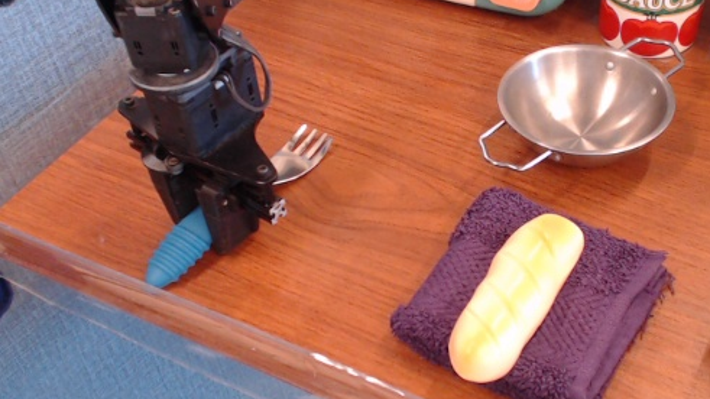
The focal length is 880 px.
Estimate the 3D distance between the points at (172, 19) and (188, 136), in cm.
6.0
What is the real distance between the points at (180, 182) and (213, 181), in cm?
3.6
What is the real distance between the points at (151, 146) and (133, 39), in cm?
8.2
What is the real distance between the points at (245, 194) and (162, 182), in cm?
5.1
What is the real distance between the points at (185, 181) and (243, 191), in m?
0.048
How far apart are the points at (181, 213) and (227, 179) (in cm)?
5.6
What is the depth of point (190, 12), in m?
0.377
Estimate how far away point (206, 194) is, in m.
0.423
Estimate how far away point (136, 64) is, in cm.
38.5
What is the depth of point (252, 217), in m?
0.461
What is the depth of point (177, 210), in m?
0.458
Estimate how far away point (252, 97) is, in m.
0.430
